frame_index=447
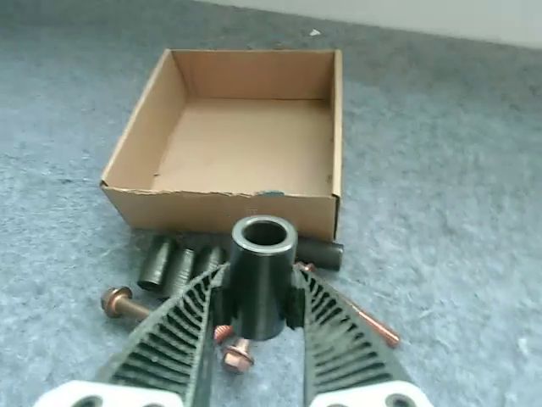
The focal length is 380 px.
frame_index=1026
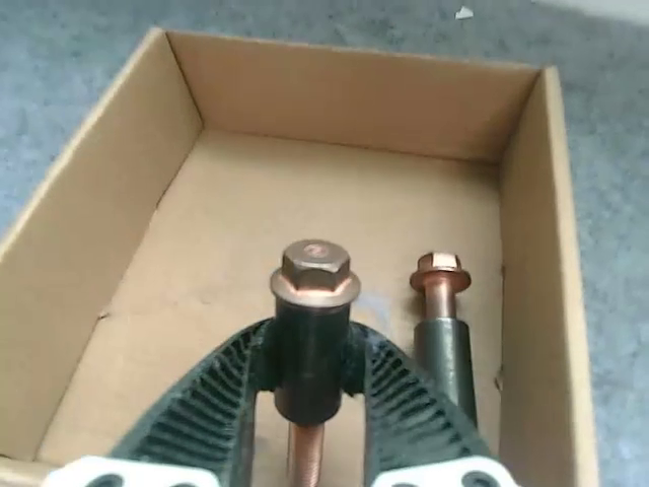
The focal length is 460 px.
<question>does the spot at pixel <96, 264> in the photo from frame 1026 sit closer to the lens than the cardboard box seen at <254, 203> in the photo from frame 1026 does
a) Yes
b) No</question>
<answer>a) Yes</answer>
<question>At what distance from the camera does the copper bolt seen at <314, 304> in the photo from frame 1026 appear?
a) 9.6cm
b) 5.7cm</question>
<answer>a) 9.6cm</answer>
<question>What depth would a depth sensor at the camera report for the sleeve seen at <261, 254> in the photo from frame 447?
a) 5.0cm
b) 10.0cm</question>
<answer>b) 10.0cm</answer>
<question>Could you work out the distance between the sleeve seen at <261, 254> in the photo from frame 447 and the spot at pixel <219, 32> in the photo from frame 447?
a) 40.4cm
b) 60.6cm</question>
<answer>a) 40.4cm</answer>
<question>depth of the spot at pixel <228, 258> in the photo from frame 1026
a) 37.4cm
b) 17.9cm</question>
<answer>b) 17.9cm</answer>
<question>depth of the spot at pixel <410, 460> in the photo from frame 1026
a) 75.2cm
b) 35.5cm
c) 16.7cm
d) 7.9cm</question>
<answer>d) 7.9cm</answer>
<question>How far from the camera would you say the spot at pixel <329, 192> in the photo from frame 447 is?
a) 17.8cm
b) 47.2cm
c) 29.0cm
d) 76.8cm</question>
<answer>c) 29.0cm</answer>
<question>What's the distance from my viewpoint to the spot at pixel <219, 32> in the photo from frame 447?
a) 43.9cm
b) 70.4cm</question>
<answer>a) 43.9cm</answer>
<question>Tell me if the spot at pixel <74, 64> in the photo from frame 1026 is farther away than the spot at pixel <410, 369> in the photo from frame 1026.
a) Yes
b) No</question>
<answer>a) Yes</answer>
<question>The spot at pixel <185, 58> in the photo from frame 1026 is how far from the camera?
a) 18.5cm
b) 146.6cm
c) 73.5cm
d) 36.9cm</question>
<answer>a) 18.5cm</answer>
